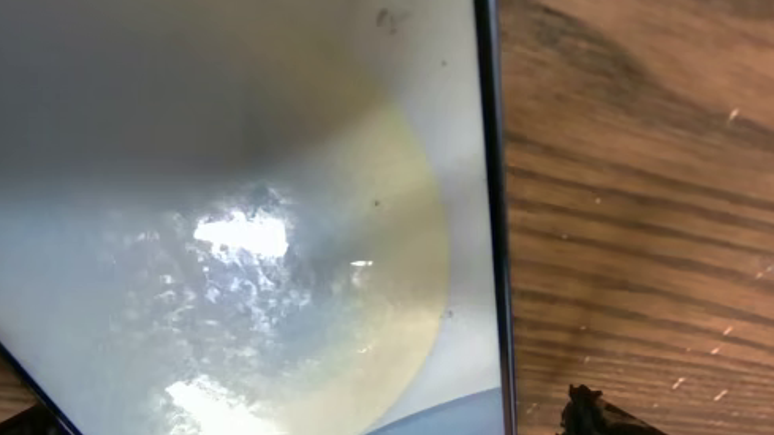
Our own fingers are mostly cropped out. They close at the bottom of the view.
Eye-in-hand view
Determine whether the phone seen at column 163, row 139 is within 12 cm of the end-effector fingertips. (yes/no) yes
